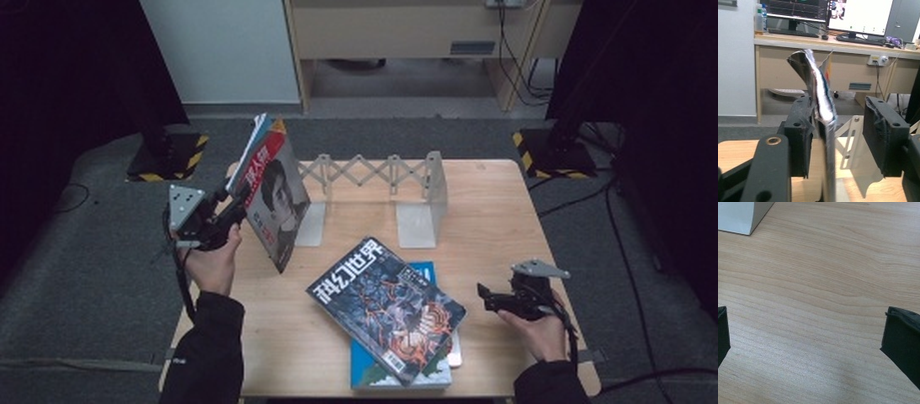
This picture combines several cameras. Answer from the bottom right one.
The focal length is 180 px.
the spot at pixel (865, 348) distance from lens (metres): 0.143
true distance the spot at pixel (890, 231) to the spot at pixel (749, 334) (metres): 0.190
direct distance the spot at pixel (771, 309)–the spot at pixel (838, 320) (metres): 0.057
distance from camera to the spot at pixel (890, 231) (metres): 0.221
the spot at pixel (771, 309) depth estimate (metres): 0.153
